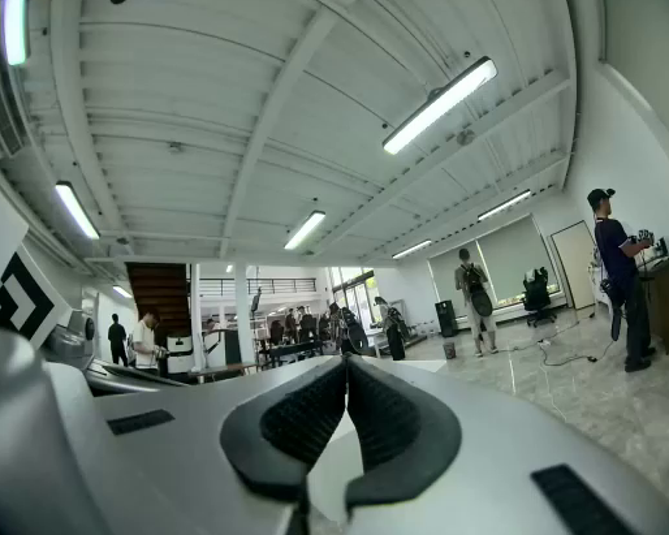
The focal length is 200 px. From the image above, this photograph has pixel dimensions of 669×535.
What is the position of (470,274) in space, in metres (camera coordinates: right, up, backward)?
(2.365, -0.137, -2.989)

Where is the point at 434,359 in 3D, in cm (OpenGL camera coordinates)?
(191.2, -183.2, -339.0)

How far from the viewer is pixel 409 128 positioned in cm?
138.4

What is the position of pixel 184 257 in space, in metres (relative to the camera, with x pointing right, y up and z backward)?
(-2.850, 0.166, -3.257)

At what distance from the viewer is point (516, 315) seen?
3.919 m

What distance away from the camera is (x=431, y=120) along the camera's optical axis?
128.9 cm

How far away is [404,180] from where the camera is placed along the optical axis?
2449mm

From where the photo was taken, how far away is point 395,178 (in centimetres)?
256.9

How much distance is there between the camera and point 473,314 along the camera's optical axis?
2938mm

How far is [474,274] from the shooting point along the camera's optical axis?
2.959 m

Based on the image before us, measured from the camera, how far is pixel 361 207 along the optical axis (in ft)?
10.321

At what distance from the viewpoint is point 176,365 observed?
314.8 cm
